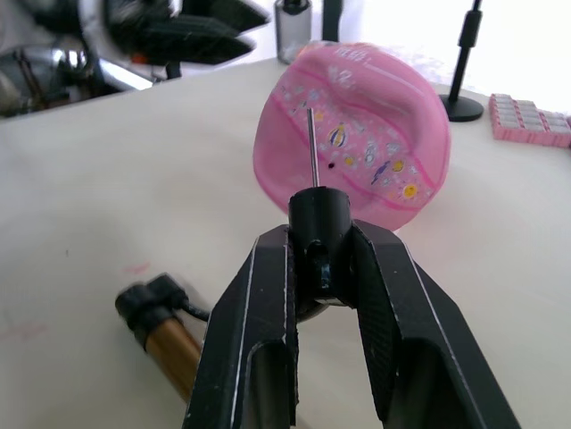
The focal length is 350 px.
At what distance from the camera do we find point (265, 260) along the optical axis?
7.6 centimetres

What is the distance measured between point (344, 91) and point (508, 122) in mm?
367

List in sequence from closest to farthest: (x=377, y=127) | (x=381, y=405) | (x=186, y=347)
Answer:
(x=381, y=405) < (x=186, y=347) < (x=377, y=127)

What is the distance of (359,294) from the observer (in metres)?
0.083

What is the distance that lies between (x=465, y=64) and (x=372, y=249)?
577mm

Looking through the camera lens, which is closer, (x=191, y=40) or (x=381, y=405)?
(x=381, y=405)

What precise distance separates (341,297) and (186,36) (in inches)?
8.17

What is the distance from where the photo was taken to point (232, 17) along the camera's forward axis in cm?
26.7

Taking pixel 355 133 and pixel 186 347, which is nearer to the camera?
pixel 186 347

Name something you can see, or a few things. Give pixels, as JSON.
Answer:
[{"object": "needle", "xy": [311, 147]}]

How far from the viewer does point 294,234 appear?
0.094 m

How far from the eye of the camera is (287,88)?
29.0cm

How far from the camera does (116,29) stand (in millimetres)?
229

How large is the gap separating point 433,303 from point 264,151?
24.6 cm

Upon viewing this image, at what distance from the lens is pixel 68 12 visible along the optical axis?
0.238 meters

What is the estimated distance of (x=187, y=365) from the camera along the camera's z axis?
202 millimetres

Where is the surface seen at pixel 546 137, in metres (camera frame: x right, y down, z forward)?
(0.363, -0.105, 0.480)

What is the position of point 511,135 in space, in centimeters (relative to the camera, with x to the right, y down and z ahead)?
(32.3, -11.0, 49.3)
